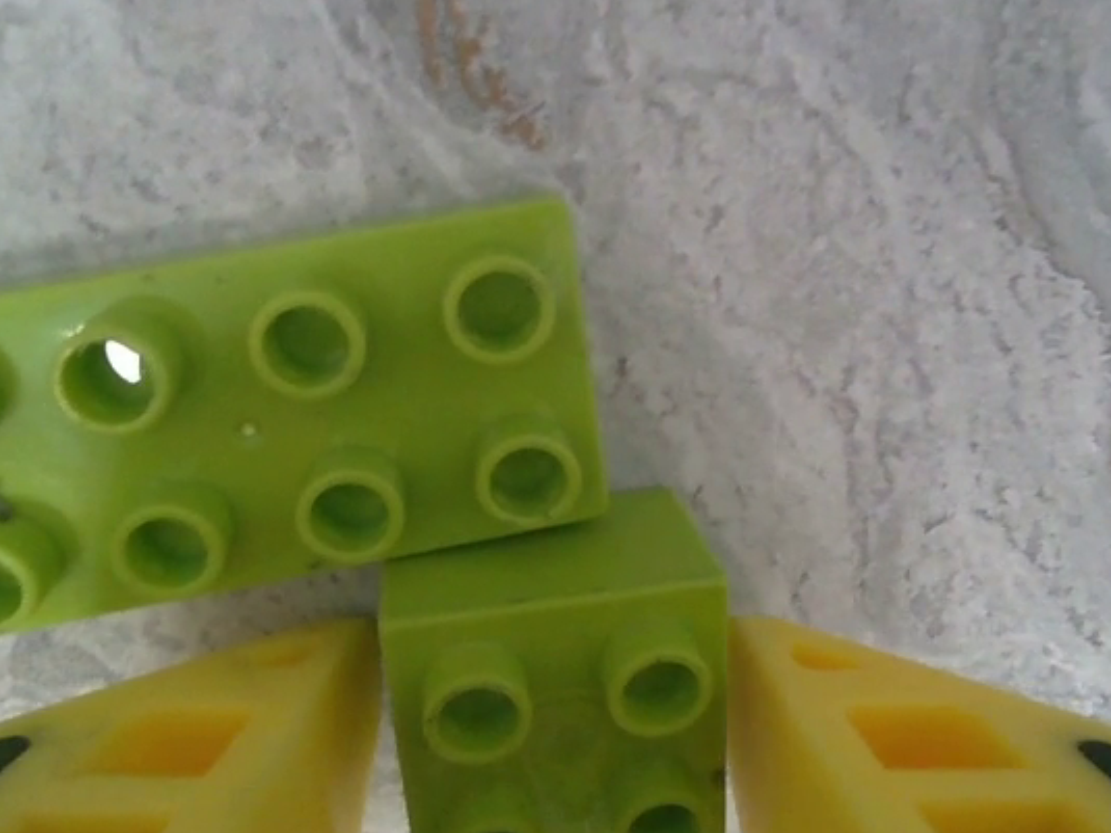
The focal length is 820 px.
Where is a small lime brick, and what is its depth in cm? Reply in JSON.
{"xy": [549, 582], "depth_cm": 7.5}
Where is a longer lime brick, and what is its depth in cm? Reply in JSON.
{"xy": [239, 404], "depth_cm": 7.1}
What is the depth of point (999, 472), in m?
0.096
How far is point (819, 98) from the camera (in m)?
0.080
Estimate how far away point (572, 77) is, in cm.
7.7
